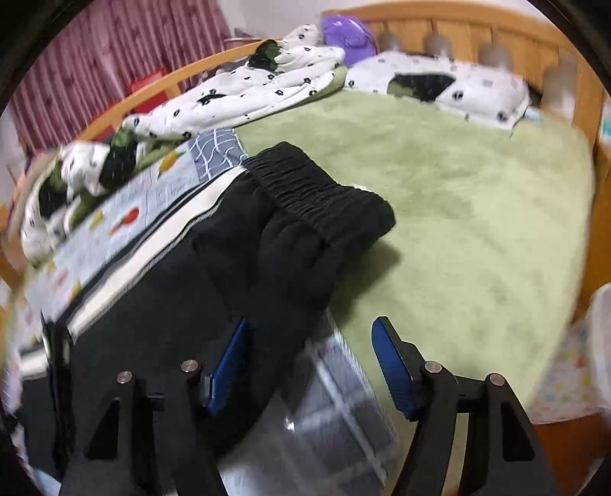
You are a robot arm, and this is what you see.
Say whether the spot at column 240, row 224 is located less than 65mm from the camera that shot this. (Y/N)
N
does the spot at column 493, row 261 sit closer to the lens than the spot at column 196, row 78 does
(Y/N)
Y
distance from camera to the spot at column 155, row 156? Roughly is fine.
516mm
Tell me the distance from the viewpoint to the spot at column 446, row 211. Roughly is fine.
188mm
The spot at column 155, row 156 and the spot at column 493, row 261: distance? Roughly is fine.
752mm
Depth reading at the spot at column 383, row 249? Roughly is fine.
174mm
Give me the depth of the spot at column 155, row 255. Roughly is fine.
197mm
